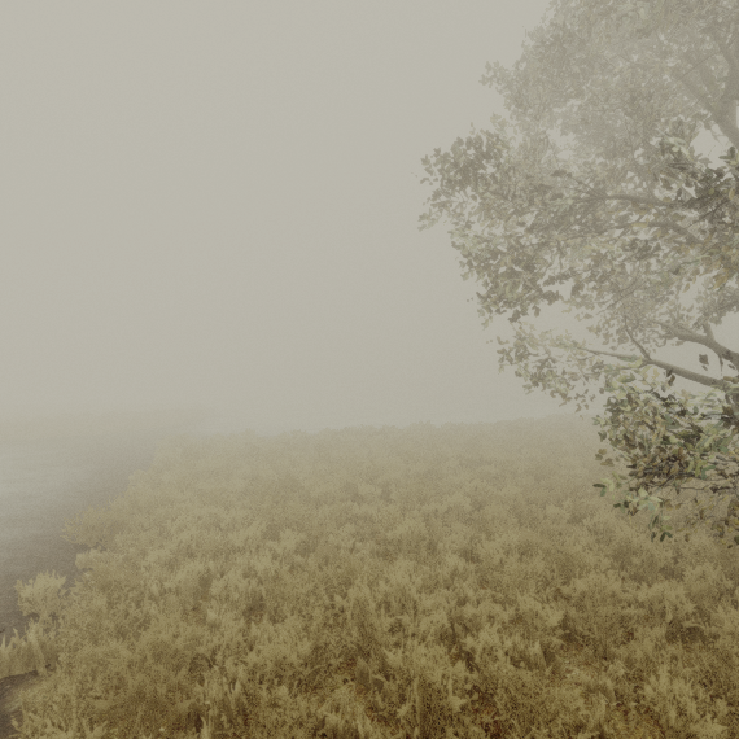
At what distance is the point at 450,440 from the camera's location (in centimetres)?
1593

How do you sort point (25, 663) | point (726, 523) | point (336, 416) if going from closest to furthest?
point (25, 663), point (726, 523), point (336, 416)

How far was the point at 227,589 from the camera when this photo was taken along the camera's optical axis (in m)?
4.91

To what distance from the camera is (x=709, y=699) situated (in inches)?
120

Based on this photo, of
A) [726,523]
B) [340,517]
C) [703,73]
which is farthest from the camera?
[703,73]

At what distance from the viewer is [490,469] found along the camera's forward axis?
10908 millimetres

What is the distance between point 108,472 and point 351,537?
9.97m

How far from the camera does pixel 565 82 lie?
26.8ft

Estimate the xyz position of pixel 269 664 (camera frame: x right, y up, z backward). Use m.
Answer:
(-0.81, -2.41, -3.31)

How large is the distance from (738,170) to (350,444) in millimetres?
12748

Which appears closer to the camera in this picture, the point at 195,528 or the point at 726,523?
the point at 726,523

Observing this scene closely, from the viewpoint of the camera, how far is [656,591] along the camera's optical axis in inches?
174

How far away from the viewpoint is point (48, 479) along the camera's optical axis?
40.0 ft

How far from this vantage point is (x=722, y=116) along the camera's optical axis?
6.97 m

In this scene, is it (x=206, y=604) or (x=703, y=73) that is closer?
(x=206, y=604)

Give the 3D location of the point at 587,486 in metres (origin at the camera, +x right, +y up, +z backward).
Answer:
(5.20, -2.81, -9.67)

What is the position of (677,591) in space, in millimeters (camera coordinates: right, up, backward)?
(3371, -2441, -4398)

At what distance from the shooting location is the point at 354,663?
4.02 metres

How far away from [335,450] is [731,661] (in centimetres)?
1174

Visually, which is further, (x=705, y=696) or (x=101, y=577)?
(x=101, y=577)
